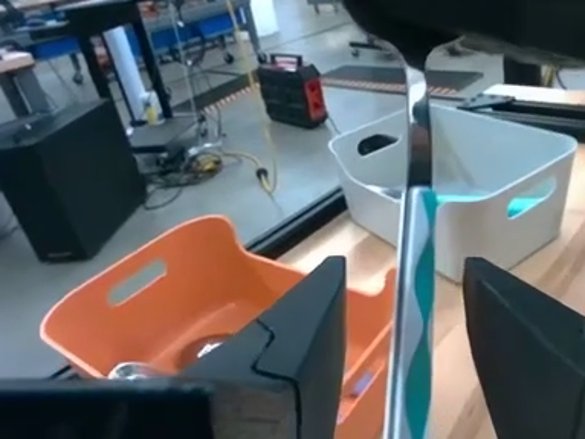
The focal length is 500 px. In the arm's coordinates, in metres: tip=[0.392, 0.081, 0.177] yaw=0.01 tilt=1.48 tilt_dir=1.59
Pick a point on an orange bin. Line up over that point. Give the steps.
Orange bin: at (121, 321)
Where the gripper would land: below the picture
Offset right in the picture: about -0.192 m
Offset up in the picture: about 0.176 m
Picture right, in the arm's axes = (cos(yaw), sin(yaw)) = (cos(0.01), sin(0.01)) = (1.000, 0.010)
Picture up, in the arm's axes = (-sin(yaw), cos(yaw)) = (-0.010, 1.000)
Move = offset right * picture right + offset up * picture up = -0.192 * (1.000, 0.010) + 0.176 * (-0.010, 1.000) = (-0.194, 0.174) m
Target = tip + move = (0.392, 0.081) + (-0.194, 0.174) = (0.198, 0.255) m
Distance to move = sqrt((-0.194)^2 + 0.174^2) = 0.261 m
Lined up to begin with (within 0.02 m)? 0.261 >= 0.02, so no
